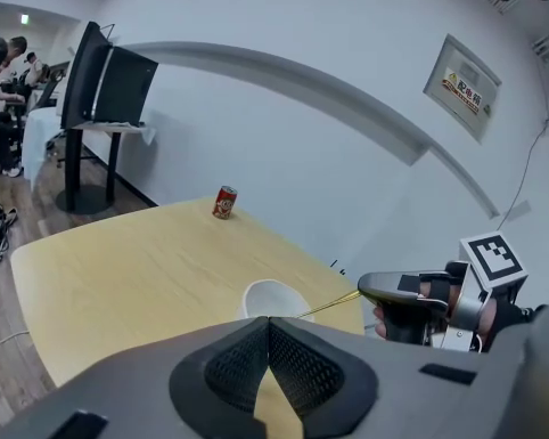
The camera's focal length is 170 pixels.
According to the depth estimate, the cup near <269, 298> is 0.234 meters from the camera.
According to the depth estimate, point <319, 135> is 0.964 meters from the camera.
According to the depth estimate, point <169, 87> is 1.107 meters from the camera.
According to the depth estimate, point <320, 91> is 0.901 meters from the camera.
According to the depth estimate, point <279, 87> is 0.947 meters from the camera.
